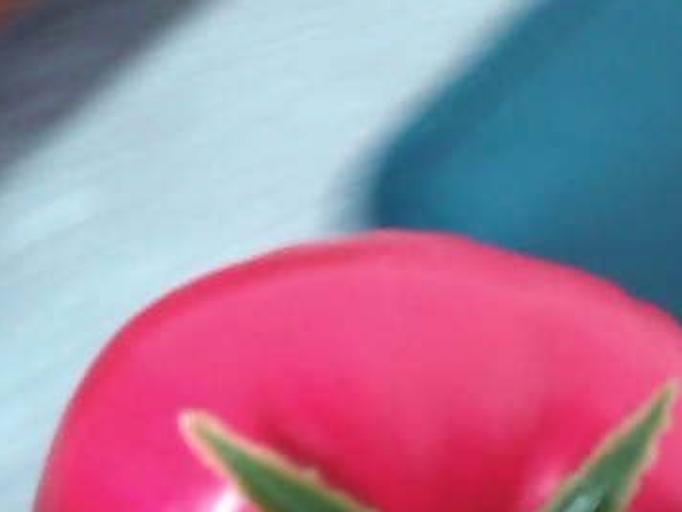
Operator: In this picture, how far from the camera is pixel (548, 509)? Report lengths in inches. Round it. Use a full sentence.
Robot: The estimated depth of pixel (548, 509) from the camera is 3 in.
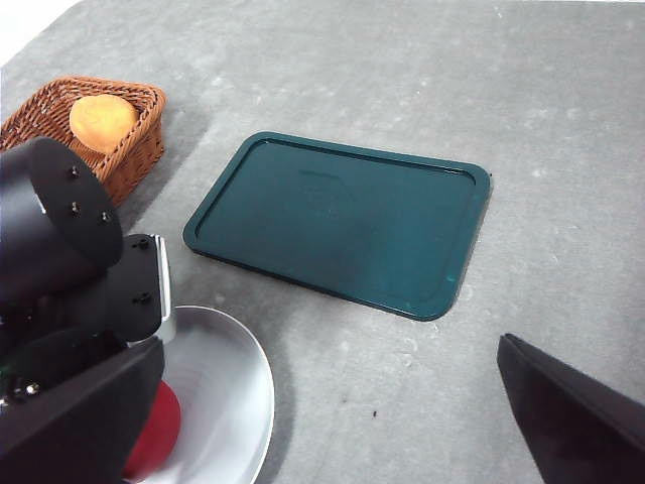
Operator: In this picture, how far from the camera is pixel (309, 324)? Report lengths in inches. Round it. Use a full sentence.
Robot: The estimated depth of pixel (309, 324) from the camera is 15 in.
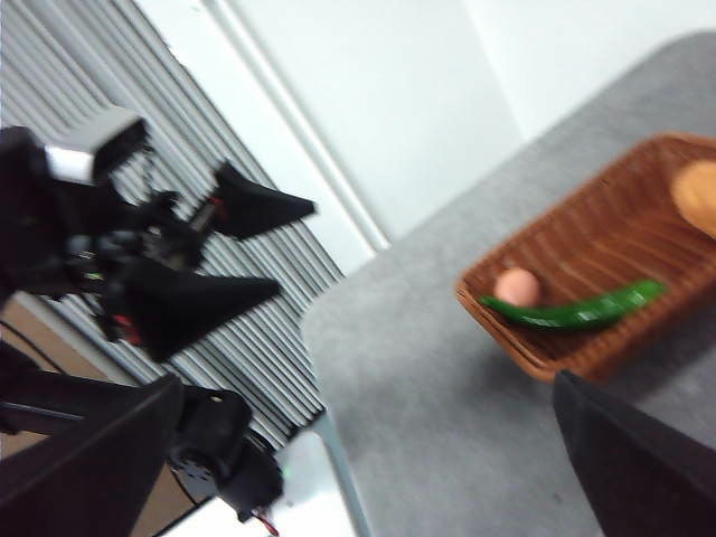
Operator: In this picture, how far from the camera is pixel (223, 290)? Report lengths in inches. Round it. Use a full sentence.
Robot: The estimated depth of pixel (223, 290) from the camera is 12 in.
